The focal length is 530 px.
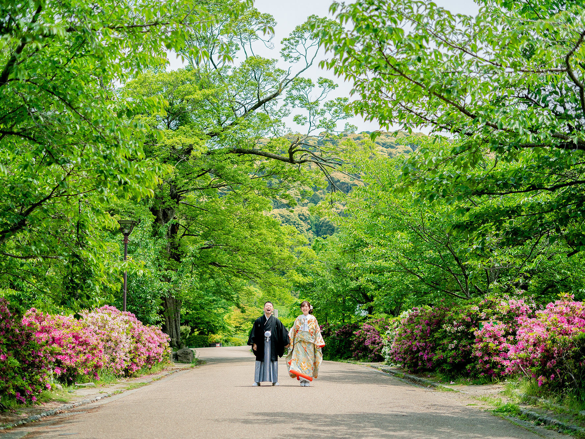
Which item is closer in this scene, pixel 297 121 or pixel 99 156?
pixel 99 156

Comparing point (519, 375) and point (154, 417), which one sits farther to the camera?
point (519, 375)

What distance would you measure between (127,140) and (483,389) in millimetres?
9752

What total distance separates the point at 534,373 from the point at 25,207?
8.77 meters

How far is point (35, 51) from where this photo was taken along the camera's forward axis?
21.8 ft

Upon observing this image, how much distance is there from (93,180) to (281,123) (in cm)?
1748

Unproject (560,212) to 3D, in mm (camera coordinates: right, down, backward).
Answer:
(3961, -103, -8008)

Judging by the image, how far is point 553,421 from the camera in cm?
757

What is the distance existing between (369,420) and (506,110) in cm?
465

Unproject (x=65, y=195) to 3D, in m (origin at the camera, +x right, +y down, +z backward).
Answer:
(-3.24, -0.34, -7.56)

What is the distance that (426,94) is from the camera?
744cm

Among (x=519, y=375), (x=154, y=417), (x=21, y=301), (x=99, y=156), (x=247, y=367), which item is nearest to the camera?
(x=99, y=156)

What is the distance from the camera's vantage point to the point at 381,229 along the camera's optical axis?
19.8 meters

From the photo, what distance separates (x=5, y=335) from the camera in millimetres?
8234

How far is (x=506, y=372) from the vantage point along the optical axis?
37.2ft

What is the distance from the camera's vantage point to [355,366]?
929 inches

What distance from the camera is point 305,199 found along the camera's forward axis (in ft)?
83.2

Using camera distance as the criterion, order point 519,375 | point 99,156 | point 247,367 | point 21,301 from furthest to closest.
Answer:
point 247,367 → point 519,375 → point 21,301 → point 99,156

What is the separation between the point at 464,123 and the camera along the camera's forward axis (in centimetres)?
786

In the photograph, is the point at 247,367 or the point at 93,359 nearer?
the point at 93,359

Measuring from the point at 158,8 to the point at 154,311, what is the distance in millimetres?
14666

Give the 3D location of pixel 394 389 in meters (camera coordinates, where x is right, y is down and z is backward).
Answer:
(2.45, 4.10, -12.96)

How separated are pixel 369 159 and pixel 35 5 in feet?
69.1
